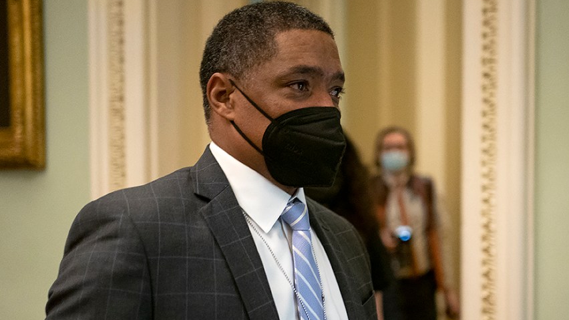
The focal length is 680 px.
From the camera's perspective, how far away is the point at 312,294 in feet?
4.80

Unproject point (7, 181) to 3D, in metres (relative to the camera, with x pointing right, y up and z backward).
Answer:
(-1.41, -0.11, -3.47)

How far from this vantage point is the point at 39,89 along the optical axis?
3.30m

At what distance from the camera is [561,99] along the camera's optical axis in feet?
8.72

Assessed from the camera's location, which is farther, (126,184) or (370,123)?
(370,123)

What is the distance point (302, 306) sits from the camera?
4.71 ft

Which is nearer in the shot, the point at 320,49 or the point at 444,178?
the point at 320,49

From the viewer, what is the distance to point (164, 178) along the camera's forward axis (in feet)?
5.01

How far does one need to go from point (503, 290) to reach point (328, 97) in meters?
1.58

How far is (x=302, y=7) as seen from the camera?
1623mm

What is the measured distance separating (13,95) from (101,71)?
1.56 feet

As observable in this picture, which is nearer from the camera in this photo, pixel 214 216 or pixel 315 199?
pixel 214 216

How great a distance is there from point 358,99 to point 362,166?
2927 mm

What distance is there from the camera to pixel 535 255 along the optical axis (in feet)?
8.95

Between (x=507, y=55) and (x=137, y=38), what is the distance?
5.47ft

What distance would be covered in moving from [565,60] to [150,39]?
1849mm

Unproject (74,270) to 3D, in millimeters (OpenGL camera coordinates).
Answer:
(-401, -212, -1299)

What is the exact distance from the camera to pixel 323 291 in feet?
5.10

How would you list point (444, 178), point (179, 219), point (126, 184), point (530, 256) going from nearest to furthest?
point (179, 219)
point (530, 256)
point (126, 184)
point (444, 178)

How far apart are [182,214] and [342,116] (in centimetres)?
475

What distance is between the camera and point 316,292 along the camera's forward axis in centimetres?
148

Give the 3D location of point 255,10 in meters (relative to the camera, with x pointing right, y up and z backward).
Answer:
(-0.07, 0.35, -1.61)

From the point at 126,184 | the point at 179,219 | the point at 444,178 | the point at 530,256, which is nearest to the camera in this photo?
the point at 179,219
